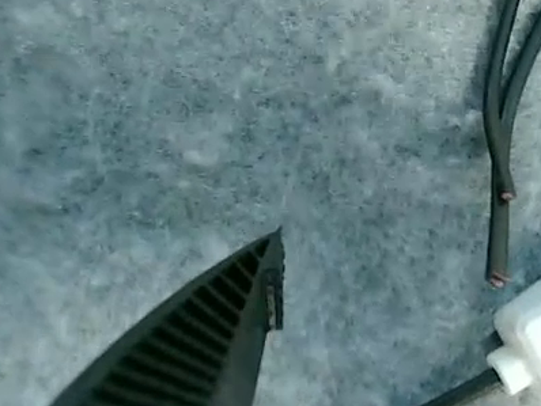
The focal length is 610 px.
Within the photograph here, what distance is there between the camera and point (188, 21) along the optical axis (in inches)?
9.73

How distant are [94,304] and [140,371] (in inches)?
5.90

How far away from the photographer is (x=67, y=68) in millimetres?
257

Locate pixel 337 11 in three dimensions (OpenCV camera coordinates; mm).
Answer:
(26, -76, 238)

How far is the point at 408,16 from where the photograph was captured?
0.234 metres

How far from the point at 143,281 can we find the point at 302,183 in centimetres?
7.0

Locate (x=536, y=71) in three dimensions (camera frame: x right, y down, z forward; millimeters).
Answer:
(104, -52, 232)

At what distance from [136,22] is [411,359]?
17.1 centimetres

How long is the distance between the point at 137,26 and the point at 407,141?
119mm

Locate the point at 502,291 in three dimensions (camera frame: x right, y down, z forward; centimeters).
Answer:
(8.6, 3.3, 22.5)

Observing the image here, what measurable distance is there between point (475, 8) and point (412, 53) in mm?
30

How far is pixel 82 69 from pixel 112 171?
4.6 centimetres

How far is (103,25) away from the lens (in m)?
0.256

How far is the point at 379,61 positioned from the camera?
0.235 meters

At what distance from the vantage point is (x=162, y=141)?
0.800 ft

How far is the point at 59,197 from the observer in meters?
0.249

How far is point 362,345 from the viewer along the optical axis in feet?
0.756

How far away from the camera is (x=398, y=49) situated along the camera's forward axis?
9.21 inches
